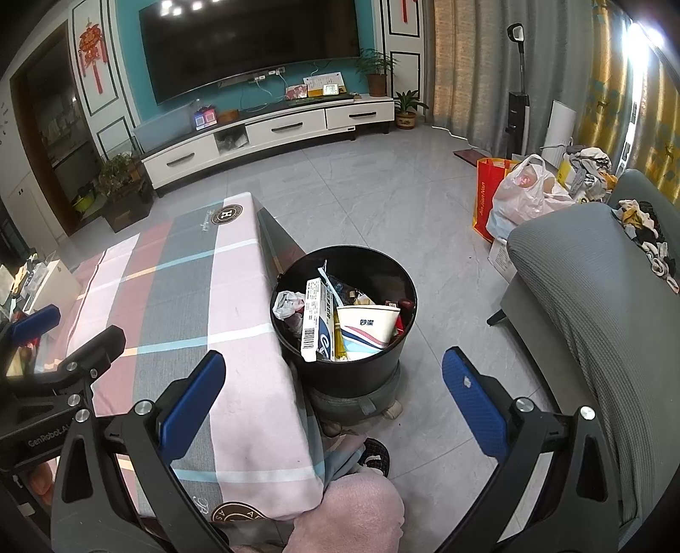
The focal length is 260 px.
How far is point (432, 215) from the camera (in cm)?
119.8
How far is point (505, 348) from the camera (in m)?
0.714
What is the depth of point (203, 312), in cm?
39.8
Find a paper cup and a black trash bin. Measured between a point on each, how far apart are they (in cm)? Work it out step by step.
Paper cup: pixel (366, 327), depth ≈ 36.0 cm
Black trash bin: pixel (366, 269), depth ≈ 47.1 cm
Gap in the image plane ≈ 8.4 cm
Depth gap = 47.1 − 36.0 = 11.1 cm
Straight-line distance = √(gap in the image plane² + depth gap²) = √(8.4² + 11.1²) = 13.9 cm
